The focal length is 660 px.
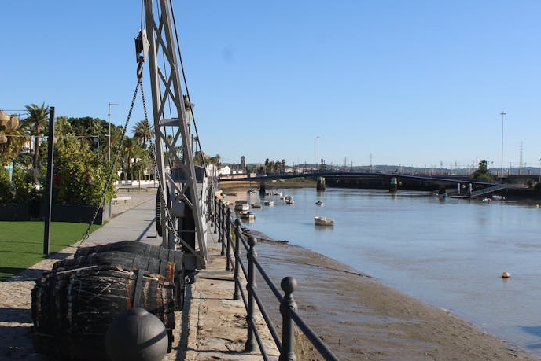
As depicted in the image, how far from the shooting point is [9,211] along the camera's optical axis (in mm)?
25662

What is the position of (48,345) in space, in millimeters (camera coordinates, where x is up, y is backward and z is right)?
(-1584, -6169, -2127)

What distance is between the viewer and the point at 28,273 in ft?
39.5

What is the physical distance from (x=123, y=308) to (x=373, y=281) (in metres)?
19.6

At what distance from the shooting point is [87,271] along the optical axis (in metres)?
6.27

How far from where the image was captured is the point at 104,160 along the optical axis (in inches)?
1179

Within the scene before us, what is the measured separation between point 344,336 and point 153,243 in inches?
243

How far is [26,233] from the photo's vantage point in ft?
64.9

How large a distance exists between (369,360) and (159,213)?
17.2ft

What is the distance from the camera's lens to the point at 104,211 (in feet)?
86.3

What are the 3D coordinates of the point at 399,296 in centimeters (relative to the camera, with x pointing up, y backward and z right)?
(-380, -2211, 422)

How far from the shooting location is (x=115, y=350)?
467cm

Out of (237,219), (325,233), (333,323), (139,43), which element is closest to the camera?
(237,219)

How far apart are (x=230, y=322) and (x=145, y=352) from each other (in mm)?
3931

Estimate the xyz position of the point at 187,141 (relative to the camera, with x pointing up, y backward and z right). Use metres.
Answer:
(0.78, -13.00, -1.65)

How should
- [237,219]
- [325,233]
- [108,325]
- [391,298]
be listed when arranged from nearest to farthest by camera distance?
[108,325] → [237,219] → [391,298] → [325,233]

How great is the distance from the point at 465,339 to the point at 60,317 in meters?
12.6

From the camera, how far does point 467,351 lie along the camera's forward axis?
1496cm

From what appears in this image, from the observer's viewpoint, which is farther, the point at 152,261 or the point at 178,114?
the point at 178,114

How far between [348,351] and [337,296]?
673cm

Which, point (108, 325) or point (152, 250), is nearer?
point (108, 325)

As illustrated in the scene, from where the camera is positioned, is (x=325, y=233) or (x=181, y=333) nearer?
(x=181, y=333)

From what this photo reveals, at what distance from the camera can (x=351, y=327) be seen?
1601 cm
